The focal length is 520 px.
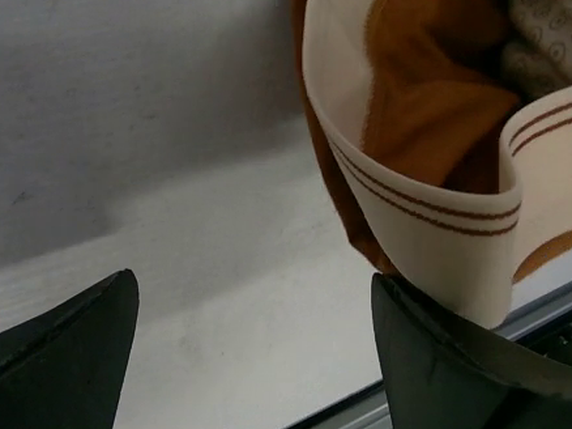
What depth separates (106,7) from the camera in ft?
0.424

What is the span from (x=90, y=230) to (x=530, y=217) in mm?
126

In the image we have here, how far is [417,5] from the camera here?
15.7 centimetres

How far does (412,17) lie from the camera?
157mm

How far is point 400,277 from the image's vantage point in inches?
5.27

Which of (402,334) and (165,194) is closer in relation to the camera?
(402,334)

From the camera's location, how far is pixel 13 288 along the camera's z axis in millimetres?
157

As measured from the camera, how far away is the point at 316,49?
13.4cm

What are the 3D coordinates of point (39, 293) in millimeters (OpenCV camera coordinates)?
(-80, 26, 163)

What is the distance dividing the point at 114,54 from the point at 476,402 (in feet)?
0.390

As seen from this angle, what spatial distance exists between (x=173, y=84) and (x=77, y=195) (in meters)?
0.044

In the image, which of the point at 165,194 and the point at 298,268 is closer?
the point at 165,194

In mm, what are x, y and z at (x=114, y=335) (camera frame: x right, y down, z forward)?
(-43, 30, 126)

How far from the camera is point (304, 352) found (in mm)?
263

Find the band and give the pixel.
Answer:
(432, 209)

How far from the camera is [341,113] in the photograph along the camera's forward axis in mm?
134

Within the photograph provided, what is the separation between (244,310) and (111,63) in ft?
0.396

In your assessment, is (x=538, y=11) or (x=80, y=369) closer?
(x=80, y=369)
